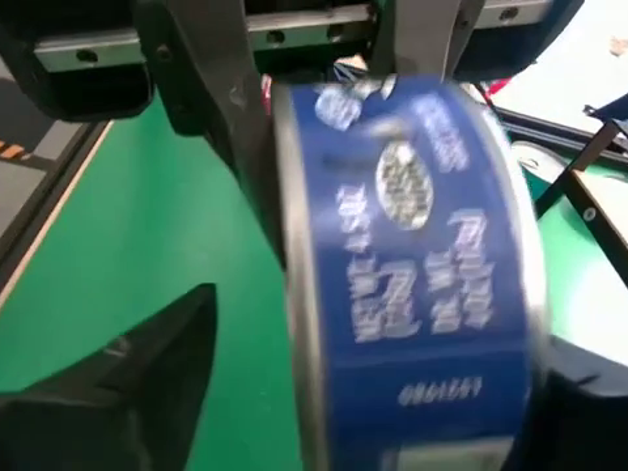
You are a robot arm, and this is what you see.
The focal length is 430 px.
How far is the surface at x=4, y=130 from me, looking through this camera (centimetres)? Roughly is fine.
146 centimetres
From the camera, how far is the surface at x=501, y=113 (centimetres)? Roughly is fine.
65 centimetres
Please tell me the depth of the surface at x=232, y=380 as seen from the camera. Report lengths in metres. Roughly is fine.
0.26 metres
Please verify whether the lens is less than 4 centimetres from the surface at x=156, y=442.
no
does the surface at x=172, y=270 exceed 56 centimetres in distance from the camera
no
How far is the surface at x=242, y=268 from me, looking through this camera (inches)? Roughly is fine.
13 inches
